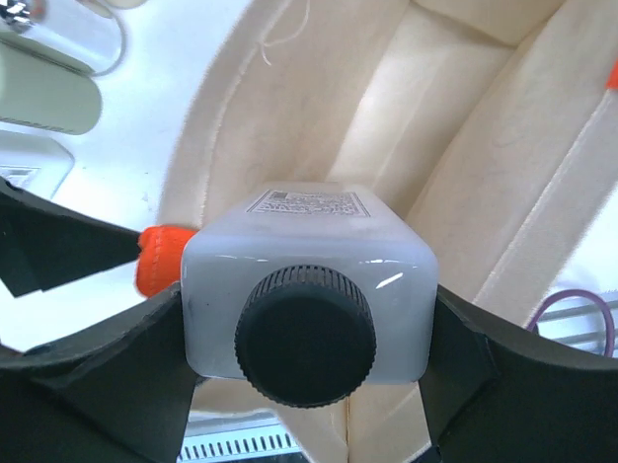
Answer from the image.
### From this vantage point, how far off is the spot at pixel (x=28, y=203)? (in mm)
189 millimetres

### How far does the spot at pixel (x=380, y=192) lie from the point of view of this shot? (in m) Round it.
0.39 metres

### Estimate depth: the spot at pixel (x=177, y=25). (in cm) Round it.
41 centimetres

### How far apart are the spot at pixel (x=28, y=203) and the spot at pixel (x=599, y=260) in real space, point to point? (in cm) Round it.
47 centimetres

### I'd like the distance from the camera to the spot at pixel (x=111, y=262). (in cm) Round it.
24 centimetres

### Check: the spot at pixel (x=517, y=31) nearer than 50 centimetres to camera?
yes

